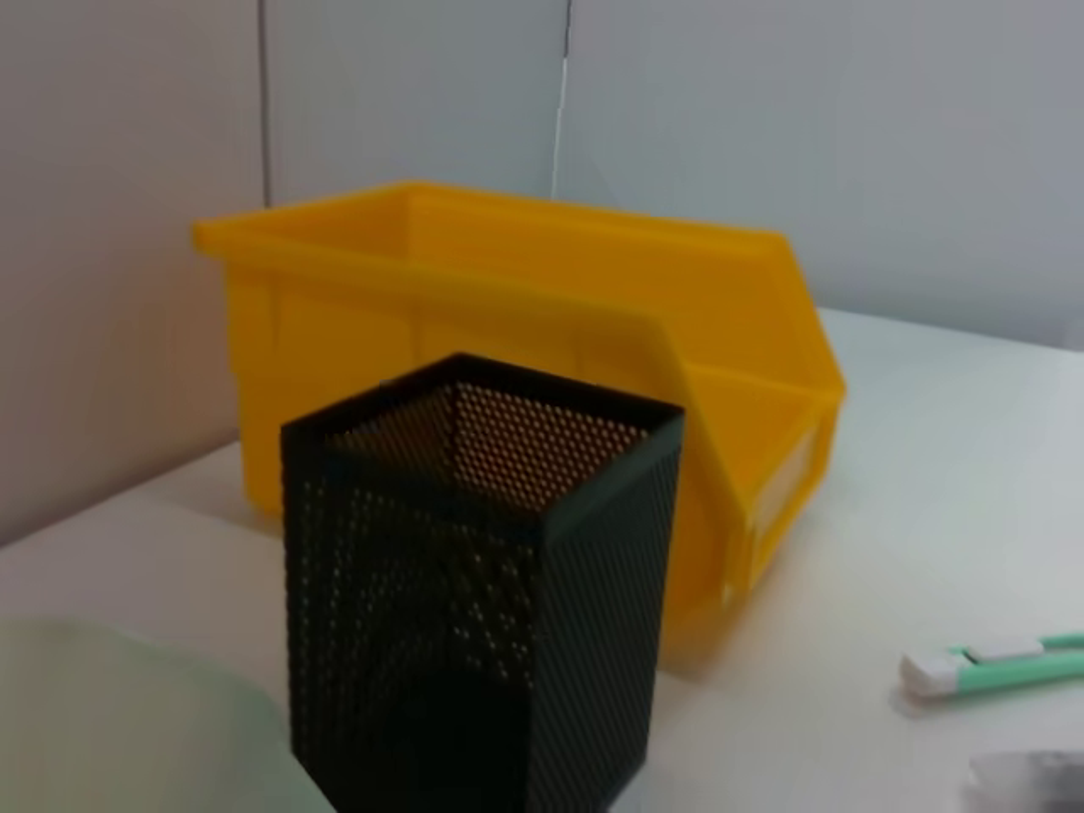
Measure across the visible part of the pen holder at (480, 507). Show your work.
Actual span ≈ 9.4 cm
Opposite edges: (288, 583), (663, 583)
Apparent span = 663 - 288 = 375 px
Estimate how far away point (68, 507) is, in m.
0.424
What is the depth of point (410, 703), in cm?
23.8
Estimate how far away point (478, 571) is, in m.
0.213
